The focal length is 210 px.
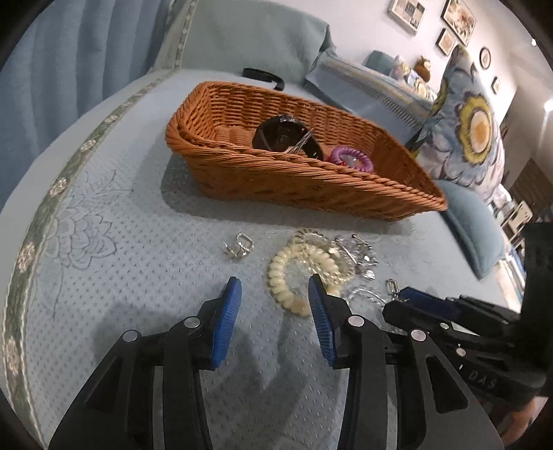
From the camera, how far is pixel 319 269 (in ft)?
0.505

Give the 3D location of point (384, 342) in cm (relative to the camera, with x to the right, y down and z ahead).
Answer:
(4.3, 4.5, 6.8)

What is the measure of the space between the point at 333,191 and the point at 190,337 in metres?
0.142

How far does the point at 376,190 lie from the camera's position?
5.62 inches

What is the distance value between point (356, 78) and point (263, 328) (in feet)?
2.798

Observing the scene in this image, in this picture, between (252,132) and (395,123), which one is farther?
(395,123)

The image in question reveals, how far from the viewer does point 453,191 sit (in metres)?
0.353

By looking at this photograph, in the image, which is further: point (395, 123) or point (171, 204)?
point (395, 123)

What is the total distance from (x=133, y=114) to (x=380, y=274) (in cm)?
40.1

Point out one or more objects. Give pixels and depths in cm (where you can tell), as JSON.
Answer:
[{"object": "wicker basket", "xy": [242, 173]}, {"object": "dark bracelet", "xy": [287, 136]}, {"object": "small silver clasp", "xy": [239, 247], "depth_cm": 14.7}, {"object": "black strap", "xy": [264, 77], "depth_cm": 73.7}, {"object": "cream coil hair tie", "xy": [293, 274]}]

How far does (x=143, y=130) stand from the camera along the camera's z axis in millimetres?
220

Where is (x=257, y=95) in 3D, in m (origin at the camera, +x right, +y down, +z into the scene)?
(-0.024, -0.174, 0.236)

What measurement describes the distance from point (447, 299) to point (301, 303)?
0.410 feet

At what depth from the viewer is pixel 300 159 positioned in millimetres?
129

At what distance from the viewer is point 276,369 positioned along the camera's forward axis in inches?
3.93

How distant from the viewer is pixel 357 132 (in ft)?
0.958

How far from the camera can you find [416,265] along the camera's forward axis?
0.634 feet
